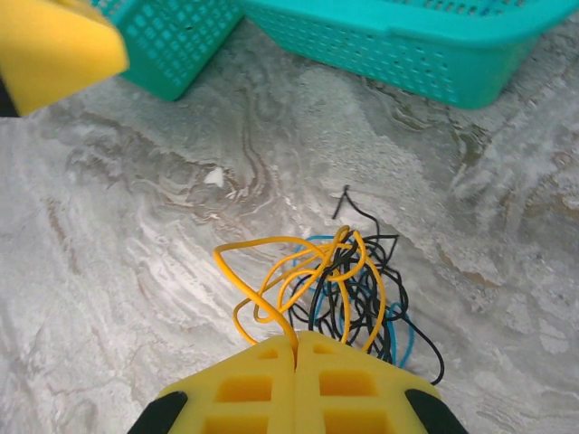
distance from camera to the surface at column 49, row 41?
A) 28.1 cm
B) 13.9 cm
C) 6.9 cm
B
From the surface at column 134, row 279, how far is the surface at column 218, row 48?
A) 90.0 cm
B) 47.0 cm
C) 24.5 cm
C
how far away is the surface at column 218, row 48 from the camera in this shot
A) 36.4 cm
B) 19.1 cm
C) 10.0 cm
A
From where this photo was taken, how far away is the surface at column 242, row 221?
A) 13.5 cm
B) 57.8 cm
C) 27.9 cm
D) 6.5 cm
C
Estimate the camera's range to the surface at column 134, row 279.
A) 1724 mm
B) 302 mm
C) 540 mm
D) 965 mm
B
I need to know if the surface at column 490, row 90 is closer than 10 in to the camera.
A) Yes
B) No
A
